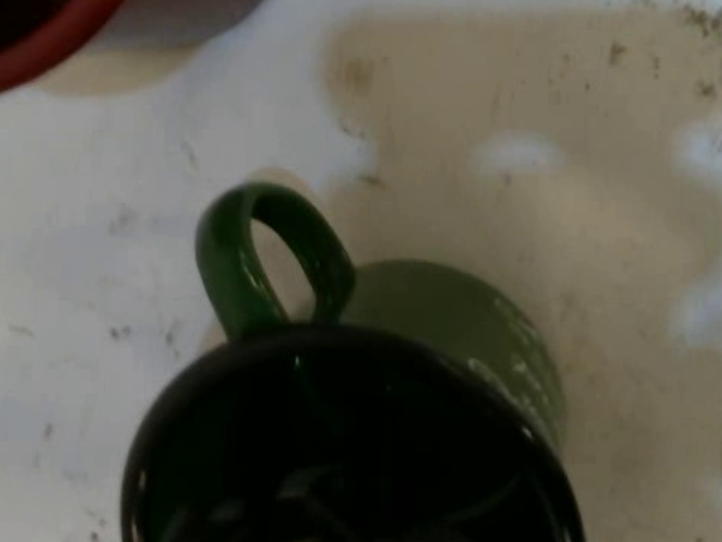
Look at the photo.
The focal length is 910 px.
The red mug seen at (18, 2): less than 400 millimeters from camera? Yes
Along the viewing direction, how far away is pixel (704, 389)? Use a full sentence. In camera coordinates, pixel (704, 389) has a depth of 218 millimeters.
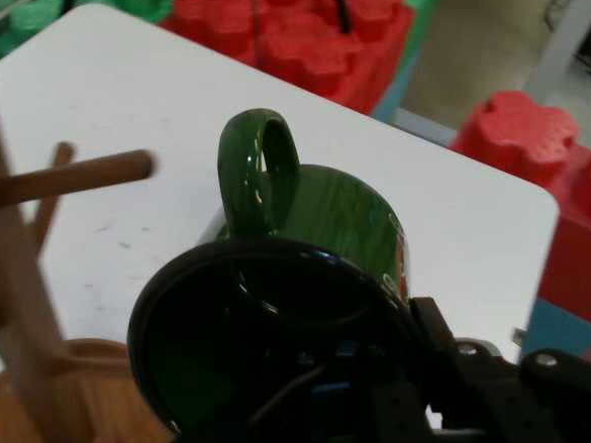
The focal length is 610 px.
Pixel (458, 77): less than 2600 millimeters from camera? Yes
Along the viewing direction, how far away is pixel (586, 224)? Use a full sentence. In camera coordinates, pixel (586, 224) has a depth of 752 millimeters.
